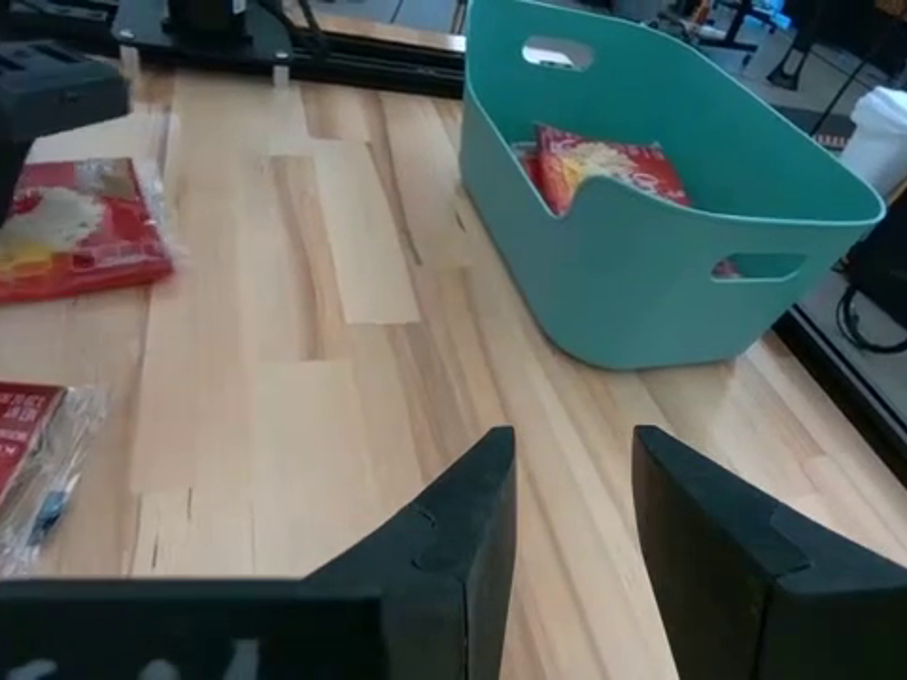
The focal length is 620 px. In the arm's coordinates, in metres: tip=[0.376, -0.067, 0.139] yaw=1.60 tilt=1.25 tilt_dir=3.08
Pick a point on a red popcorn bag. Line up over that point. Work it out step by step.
Red popcorn bag: pixel (575, 157)
Going straight down, the gripper lands: below the picture
Offset right in the picture ≈ 0.043 m
Offset up in the picture ≈ 0.313 m
Picture right, in the arm's axes = (cos(yaw), sin(yaw)) = (cos(1.60), sin(1.60)) = (-0.029, 1.000)
Picture up, in the arm's axes = (-sin(yaw), cos(yaw)) = (-1.000, -0.029)
Move = offset right × picture right + offset up × picture up = 0.043 × (-0.029, 1.000) + 0.313 × (-1.000, -0.029) = (-0.314, 0.034) m
Target = tip + move = (0.376, -0.067) + (-0.314, 0.034) = (0.062, -0.033) m
Distance to move = √((-0.314)² + 0.034²) = 0.316 m
Lined up before moving (within 0.02 m)? 0.316 ≥ 0.02, so no
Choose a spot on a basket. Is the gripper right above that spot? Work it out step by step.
Basket: pixel (613, 263)
Going straight down, the gripper lands: below the picture
Offset right in the picture ≈ 0.051 m
Offset up in the picture ≈ 0.183 m
Picture right, in the arm's axes = (cos(yaw), sin(yaw)) = (cos(1.60), sin(1.60)) = (-0.029, 1.000)
Picture up, in the arm's axes = (-sin(yaw), cos(yaw)) = (-1.000, -0.029)
Move = offset right × picture right + offset up × picture up = 0.051 × (-0.029, 1.000) + 0.183 × (-1.000, -0.029) = (-0.184, 0.046) m
Target = tip + move = (0.376, -0.067) + (-0.184, 0.046) = (0.192, -0.021) m
Distance to move = √((-0.184)² + 0.046²) = 0.190 m
Lined up (within 0.02 m)? 0.190 ≥ 0.02, so no
